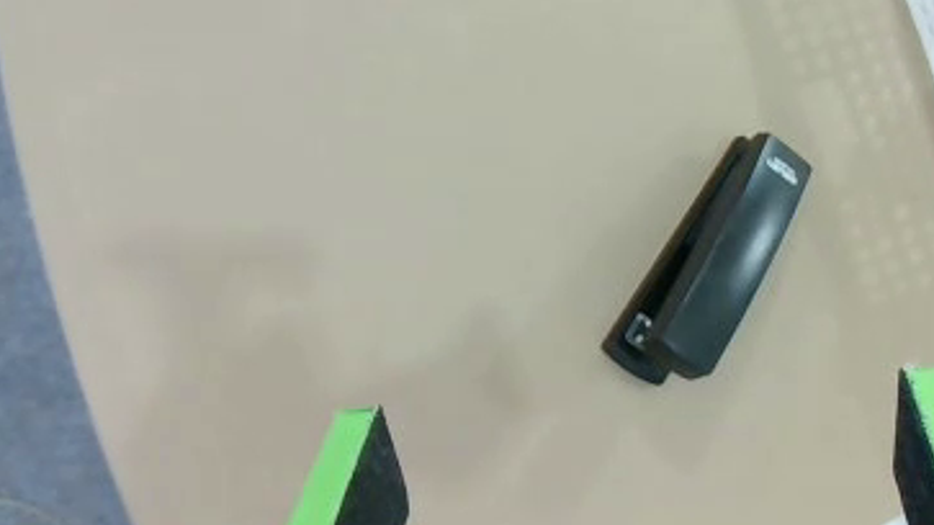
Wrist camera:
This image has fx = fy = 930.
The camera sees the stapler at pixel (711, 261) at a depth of thirty-eight centimetres.
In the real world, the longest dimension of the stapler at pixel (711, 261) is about twelve centimetres.
